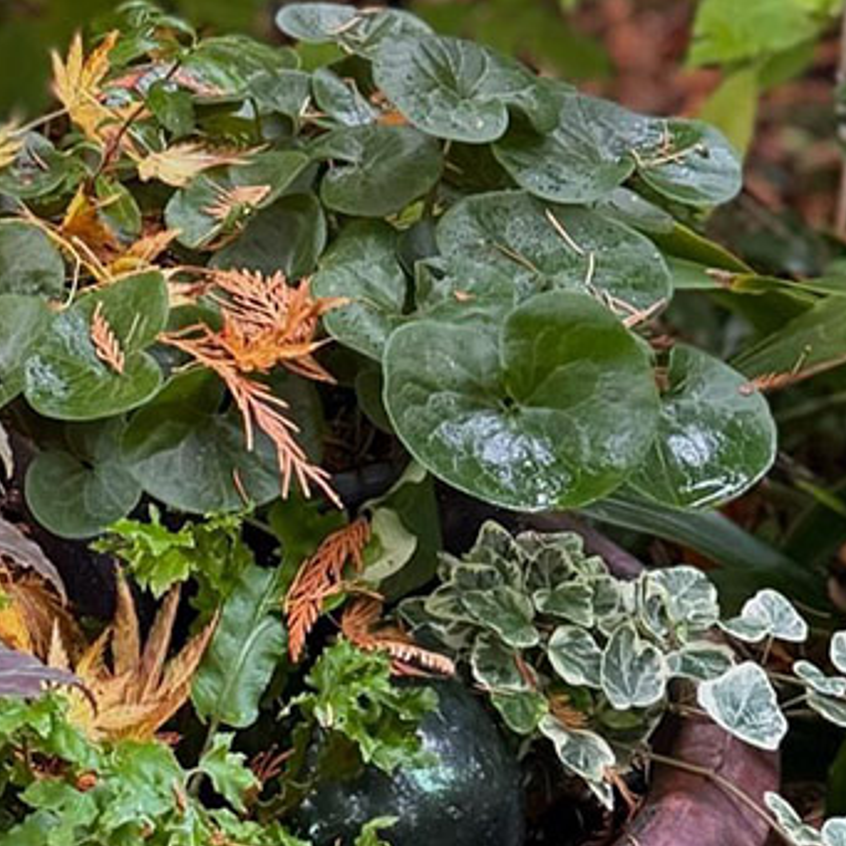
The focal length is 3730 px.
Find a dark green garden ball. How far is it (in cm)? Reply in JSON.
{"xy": [427, 802], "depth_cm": 131.0}
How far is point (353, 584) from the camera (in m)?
1.358
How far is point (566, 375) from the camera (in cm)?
131.0
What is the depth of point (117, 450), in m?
1.361
